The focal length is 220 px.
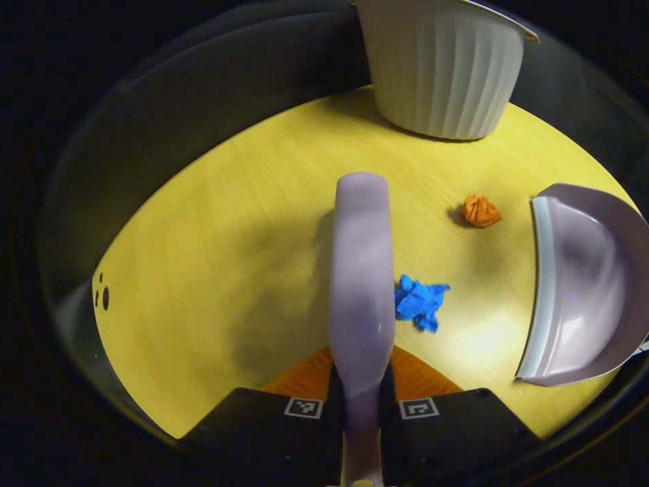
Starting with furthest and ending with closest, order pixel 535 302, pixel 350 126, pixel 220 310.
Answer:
pixel 350 126, pixel 220 310, pixel 535 302

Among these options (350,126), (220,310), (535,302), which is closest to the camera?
(535,302)

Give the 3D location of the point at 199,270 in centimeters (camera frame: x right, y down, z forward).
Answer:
(-14.1, 3.2, 21.3)

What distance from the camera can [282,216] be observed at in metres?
0.21

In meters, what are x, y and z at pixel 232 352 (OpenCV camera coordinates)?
(-0.089, 0.110, 0.163)

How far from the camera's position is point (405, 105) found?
189mm

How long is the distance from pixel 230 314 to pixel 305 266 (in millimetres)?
89

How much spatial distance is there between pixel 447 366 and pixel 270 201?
0.801 ft

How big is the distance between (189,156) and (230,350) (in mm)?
339

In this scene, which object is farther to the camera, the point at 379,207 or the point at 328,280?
the point at 328,280

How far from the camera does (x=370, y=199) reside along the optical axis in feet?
0.42

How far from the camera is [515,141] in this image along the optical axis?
0.649 feet

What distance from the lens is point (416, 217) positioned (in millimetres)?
179

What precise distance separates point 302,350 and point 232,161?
299mm

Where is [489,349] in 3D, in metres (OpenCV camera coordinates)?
(0.125, 0.095, 0.112)

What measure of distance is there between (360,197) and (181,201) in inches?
11.68

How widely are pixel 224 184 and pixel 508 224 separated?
1.119 ft

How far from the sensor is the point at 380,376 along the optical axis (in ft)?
0.29

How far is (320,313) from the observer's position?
16.2cm

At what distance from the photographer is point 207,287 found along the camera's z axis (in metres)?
0.20

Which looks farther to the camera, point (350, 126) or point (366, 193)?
point (350, 126)

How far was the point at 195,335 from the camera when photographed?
178mm

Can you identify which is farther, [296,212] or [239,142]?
[239,142]
